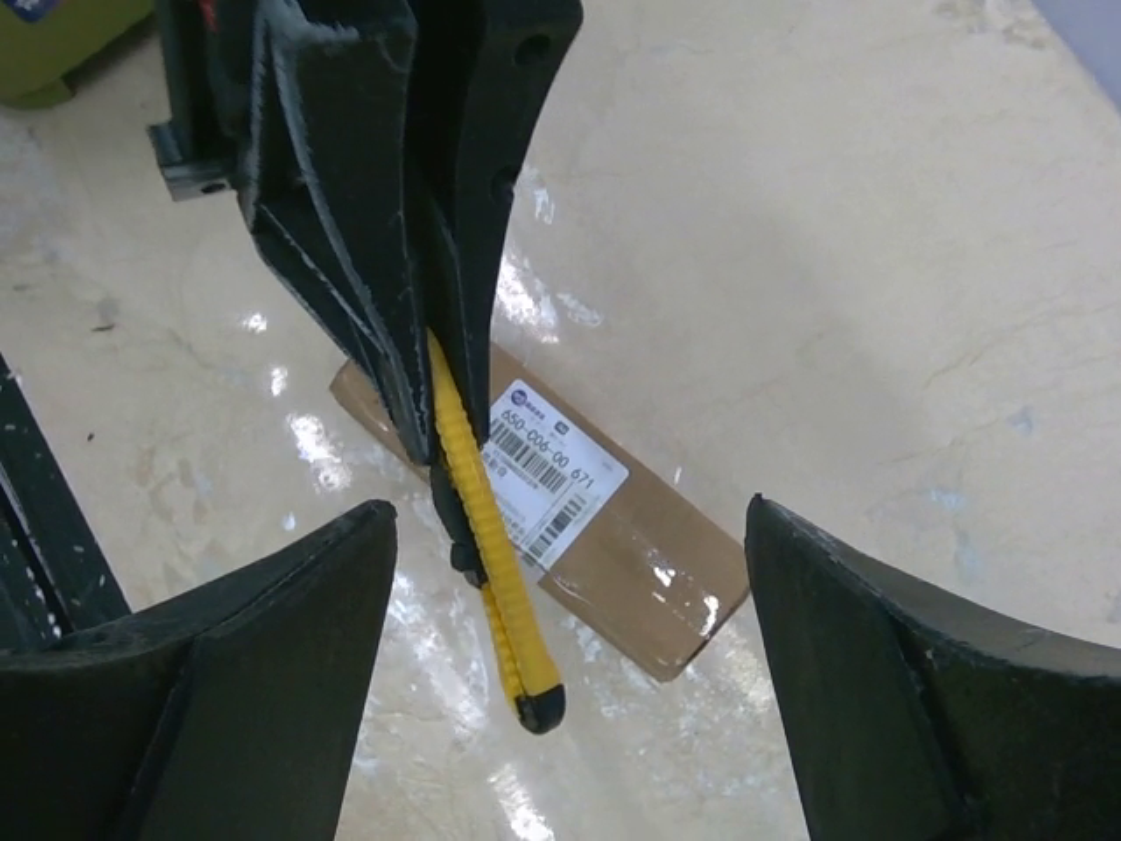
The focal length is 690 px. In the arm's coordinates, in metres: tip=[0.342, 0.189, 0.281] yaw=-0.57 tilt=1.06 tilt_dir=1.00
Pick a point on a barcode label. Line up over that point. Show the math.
Barcode label: at (578, 503)
Spot straight below the gripper: (570, 539)
Offset right in the image: about 0.004 m
Offset up in the image: about 0.018 m
Image right, in the arm's axes = (cos(yaw), sin(yaw)) = (cos(-0.57), sin(-0.57)) = (0.842, -0.540)
Image up, in the arm's axes = (-sin(yaw), cos(yaw)) = (0.540, 0.842)
Move = offset right * image right + offset up * image up = 0.004 * (0.842, -0.540) + 0.018 * (0.540, 0.842) = (0.013, 0.013) m
Target = tip + move = (0.342, 0.189) + (0.013, 0.013) = (0.355, 0.202) m
Length of the move = sqrt(0.013^2 + 0.013^2) = 0.018 m
Lined up to begin with (within 0.02 m)? 0.018 < 0.02, so yes
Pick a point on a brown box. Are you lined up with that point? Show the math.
Brown box: at (652, 573)
Spot straight below the gripper: (570, 539)
Offset right in the image: about 0.040 m
Offset up in the image: about -0.017 m
Image right, in the arm's axes = (cos(yaw), sin(yaw)) = (cos(-0.57), sin(-0.57)) = (0.842, -0.540)
Image up, in the arm's axes = (-sin(yaw), cos(yaw)) = (0.540, 0.842)
Move = offset right * image right + offset up * image up = 0.040 * (0.842, -0.540) + (-0.017) * (0.540, 0.842) = (0.025, -0.036) m
Target = tip + move = (0.342, 0.189) + (0.025, -0.036) = (0.367, 0.153) m
Length of the move = sqrt(0.025^2 + (-0.036)^2) = 0.044 m
Lined up (within 0.02 m)? 0.044 >= 0.02, so no
